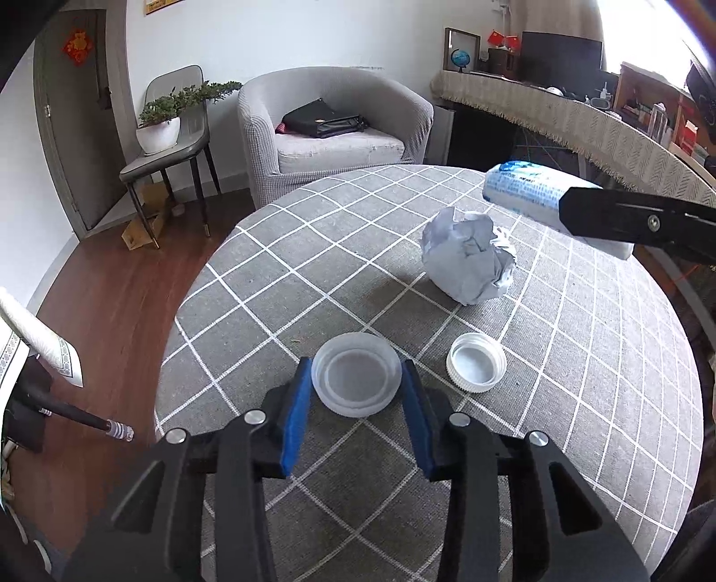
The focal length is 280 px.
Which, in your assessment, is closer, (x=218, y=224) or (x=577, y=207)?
(x=577, y=207)

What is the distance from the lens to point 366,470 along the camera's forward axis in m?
0.097

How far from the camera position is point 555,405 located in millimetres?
110

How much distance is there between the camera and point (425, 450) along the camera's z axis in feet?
0.223

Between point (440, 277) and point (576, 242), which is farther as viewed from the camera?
point (576, 242)

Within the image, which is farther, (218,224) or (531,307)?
(218,224)

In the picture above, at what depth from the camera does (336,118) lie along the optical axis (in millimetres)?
963

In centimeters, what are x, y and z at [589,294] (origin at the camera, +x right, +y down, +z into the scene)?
(19.3, -0.2, 16.7)

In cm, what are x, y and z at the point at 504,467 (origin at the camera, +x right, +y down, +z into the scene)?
(4.4, 5.1, 6.1)

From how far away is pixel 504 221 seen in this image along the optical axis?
233mm

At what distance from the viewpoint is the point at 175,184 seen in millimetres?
1280

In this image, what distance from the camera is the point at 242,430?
6.8 cm

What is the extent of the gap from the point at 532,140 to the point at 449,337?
165.2 cm

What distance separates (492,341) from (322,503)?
0.384 feet

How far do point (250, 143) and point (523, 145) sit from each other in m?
1.457

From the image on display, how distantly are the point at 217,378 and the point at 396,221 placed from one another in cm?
17.6

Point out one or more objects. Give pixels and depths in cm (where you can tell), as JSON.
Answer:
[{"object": "round table", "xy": [582, 403]}, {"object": "paper ball", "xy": [468, 258], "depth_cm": 13.5}, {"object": "clear lid", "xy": [357, 374]}, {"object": "white cap", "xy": [477, 363], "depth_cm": 12.9}]

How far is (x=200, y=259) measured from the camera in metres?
1.002
